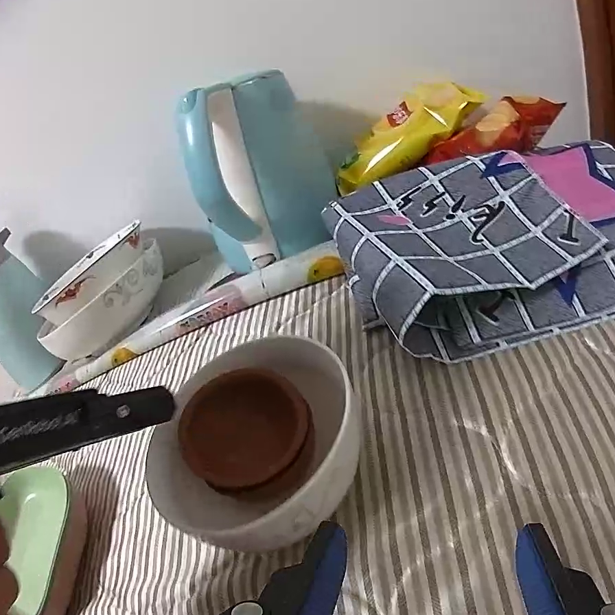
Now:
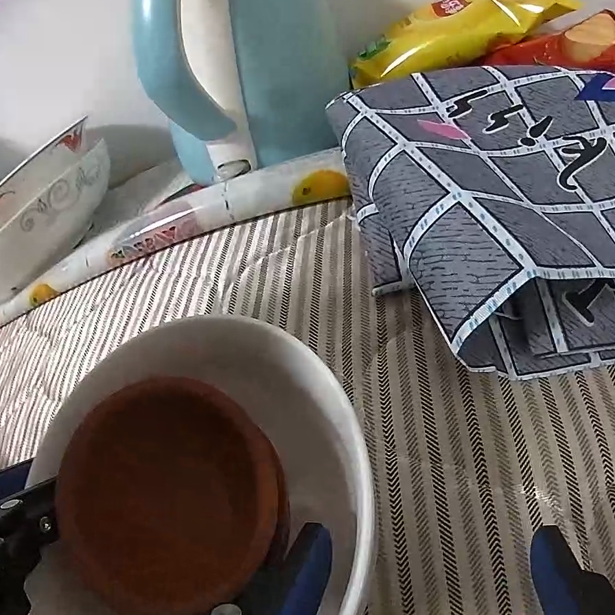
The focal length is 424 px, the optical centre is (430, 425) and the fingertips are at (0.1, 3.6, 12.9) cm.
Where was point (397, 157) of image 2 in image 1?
[364, 243]
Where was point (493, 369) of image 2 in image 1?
[431, 356]
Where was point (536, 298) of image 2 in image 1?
[457, 313]
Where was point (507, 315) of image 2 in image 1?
[443, 327]
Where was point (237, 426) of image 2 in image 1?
[286, 392]
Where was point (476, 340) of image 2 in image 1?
[420, 340]
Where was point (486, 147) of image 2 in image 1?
[422, 226]
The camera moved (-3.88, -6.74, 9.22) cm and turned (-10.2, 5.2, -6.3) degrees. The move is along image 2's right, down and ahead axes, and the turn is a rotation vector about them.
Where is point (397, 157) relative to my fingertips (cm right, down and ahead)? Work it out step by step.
Match in image 1: (364, 243)
Lens distortion: significant, but it mostly cancels in the depth
With the camera's turn undone = (364, 243) rotated by (10.2, -5.2, 6.3) degrees = (342, 131)
Parallax in x = 342 - 397 = -55 px
Pixels from centre = 342 - 430 = -88 px
Depth = (focal length · move right - pixels from centre · move ahead) / parallax = (424 · (-3.88) - (-88) · 9.22) / (-55) = (-1645.12 - (-811.36)) / (-55) = -833.76 / (-55) = 15.2 cm
Right of the camera ≈ -1.4 cm
Down from the camera ≈ -11.2 cm
From the fingertips = (right, down, depth) - fingertips = (-1.4, -11.2, 15.2) - (0.1, 3.6, 12.9) = (-1.5, -14.8, 2.3) cm
If I closed now, would that point be between the fingertips? no
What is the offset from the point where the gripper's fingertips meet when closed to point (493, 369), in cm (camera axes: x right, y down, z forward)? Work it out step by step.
Match in image 1: (431, 356)
Lens distortion: small
With the camera's turn undone = (431, 356) rotated by (10.2, -5.2, 6.3) degrees = (404, 273)
Parallax in y = 273 - 369 = -96 px
Pixels from centre = 273 - 425 = -152 px
Depth = (focal length · move down - pixels from centre · move ahead) / parallax = (424 · (-6.74) - (-152) · 9.22) / (-96) = (-2857.76 - (-1401.44)) / (-96) = -1456.32 / (-96) = 15.2 cm
Right of the camera = (x - centre x) · depth / focal length = (493 - 430) · 15.2 / 424 = 2.3 cm
Down from the camera = (y - centre y) · depth / focal length = (369 - 425) · 15.2 / 424 = -2.0 cm
From the fingertips = (right, down, depth) - fingertips = (2.3, -2.0, 15.2) - (0.1, 3.6, 12.9) = (2.2, -5.6, 2.3) cm
If I closed now, would that point be between the fingertips? no
